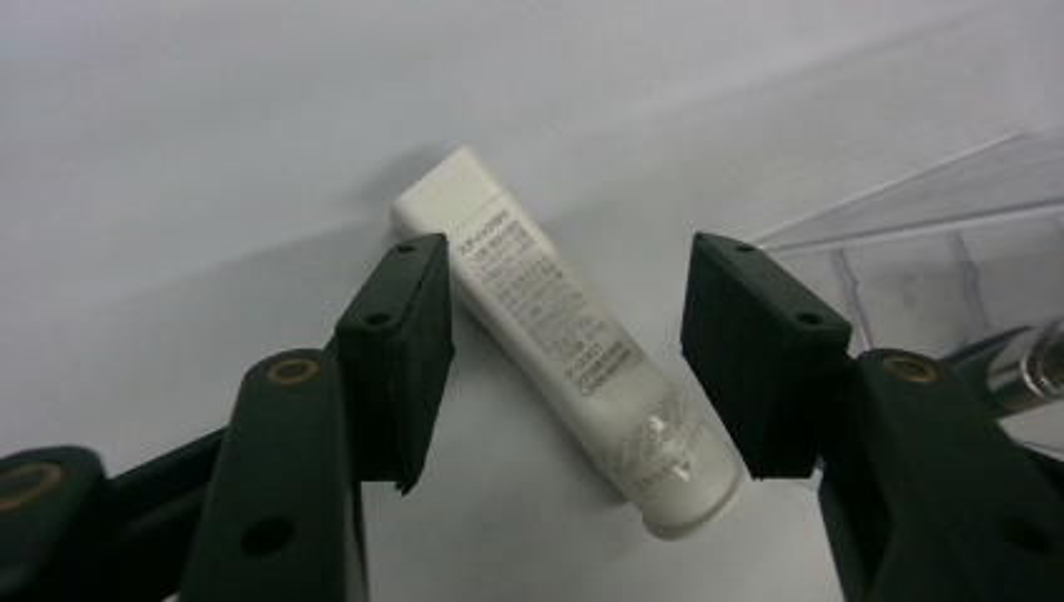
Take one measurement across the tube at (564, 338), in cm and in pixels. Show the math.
Actual size ≈ 8.6 cm
Opposite edges: (426, 176), (714, 513)
Size in the image = sqrt((714 - 426)^2 + (513 - 176)^2) = 443 px
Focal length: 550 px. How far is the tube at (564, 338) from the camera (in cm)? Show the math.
Distance = focal length * actual size / size in the image = 550 * 8.6 / 443 = 10.7 cm
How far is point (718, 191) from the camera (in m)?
0.14
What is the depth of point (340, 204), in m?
0.11
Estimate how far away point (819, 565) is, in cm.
14.3
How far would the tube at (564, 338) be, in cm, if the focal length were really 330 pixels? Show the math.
Distance = focal length * actual size / size in the image = 330 * 8.6 / 443 = 6.4 cm
